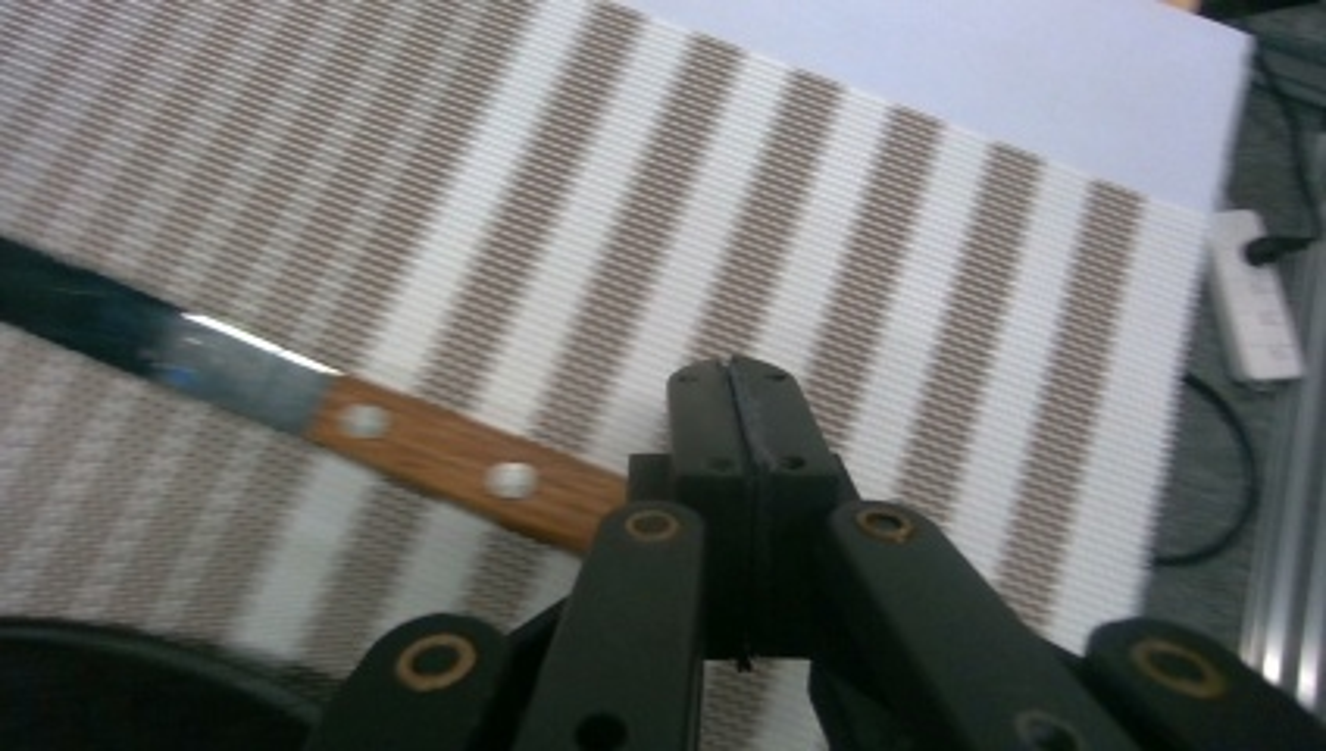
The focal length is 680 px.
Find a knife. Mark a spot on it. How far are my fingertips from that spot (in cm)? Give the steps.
Where the fingertips would meet: at (715, 414), depth: about 11.2 cm
Knife: at (289, 386), depth: about 12.8 cm
Forward = object depth - fingertip depth = 12.8 - 11.2 = 1.6 cm
Right of the fingertips: about -7.9 cm
Down from the fingertips: about -0.4 cm
Distance = sqrt(forward^2 + right^2 + down^2) = sqrt(1.6^2 + (-7.9)^2 + (-0.4)^2) = 8.1 cm
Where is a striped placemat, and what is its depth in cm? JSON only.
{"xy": [517, 201], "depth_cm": 13.8}
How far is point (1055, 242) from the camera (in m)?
0.142
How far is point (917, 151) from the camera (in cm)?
14.5
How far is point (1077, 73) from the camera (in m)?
0.152
